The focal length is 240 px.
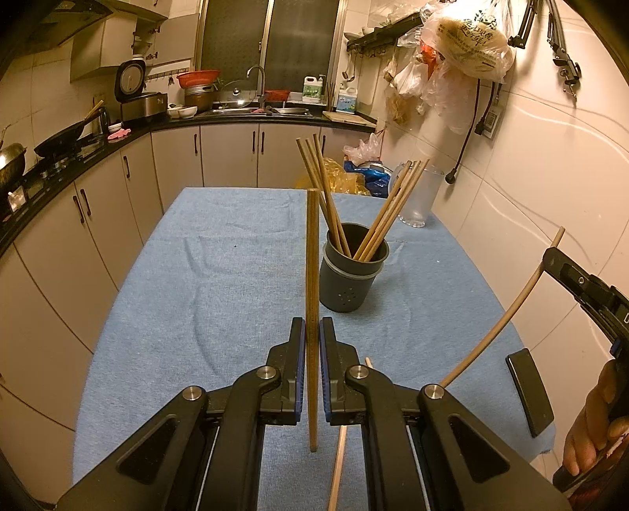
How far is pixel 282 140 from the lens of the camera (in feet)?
4.291

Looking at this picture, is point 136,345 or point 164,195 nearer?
point 136,345

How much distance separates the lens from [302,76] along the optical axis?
1517 mm

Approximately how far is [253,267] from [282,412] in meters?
0.326

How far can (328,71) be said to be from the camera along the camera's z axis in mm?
1499

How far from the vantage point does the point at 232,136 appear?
124.5cm

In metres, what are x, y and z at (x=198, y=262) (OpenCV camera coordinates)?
(-0.187, 0.000, 0.365)

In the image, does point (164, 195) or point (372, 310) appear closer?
point (372, 310)

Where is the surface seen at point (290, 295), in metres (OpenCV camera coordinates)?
(-0.032, 0.048, 0.345)

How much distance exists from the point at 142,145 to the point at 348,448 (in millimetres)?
1610

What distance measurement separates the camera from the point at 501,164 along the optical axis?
0.477 m

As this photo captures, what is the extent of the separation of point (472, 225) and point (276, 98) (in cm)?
165.5

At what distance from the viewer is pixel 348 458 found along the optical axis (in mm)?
186

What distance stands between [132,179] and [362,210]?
1266 millimetres

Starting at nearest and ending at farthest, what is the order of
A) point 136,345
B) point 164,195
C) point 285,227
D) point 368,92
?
point 136,345, point 285,227, point 368,92, point 164,195

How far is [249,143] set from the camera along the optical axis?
4.227 ft

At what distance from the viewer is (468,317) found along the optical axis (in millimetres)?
353
